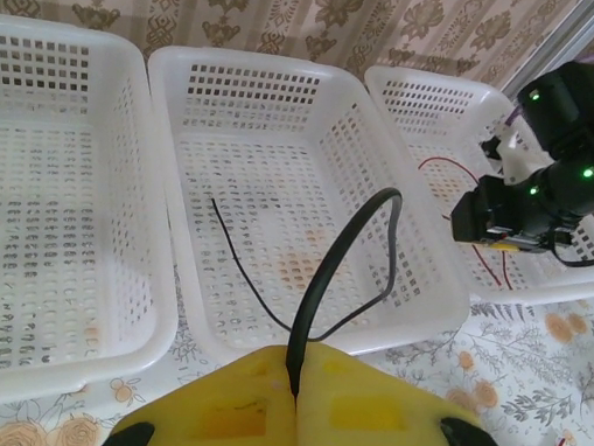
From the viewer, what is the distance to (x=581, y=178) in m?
0.381

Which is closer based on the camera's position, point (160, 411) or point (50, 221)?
point (160, 411)

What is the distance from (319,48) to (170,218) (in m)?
0.372

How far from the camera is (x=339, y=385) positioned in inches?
2.97

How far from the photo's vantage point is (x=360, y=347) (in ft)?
1.161

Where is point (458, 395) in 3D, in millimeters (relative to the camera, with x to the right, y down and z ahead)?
(170, 182, 490)

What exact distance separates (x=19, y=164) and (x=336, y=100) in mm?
368

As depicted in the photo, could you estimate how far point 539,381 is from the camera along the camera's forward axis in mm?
542

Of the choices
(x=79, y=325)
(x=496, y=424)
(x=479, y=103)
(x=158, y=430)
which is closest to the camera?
(x=158, y=430)

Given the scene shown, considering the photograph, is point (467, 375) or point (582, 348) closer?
point (467, 375)

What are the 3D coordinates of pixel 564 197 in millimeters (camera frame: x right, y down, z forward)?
(234, -22, 398)

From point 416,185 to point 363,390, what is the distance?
0.440 m

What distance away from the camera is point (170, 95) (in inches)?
19.57

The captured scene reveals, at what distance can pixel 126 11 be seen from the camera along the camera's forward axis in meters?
0.485

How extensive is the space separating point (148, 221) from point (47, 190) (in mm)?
156

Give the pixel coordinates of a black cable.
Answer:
[349,238]

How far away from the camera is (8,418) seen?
335mm

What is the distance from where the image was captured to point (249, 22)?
54.6 centimetres
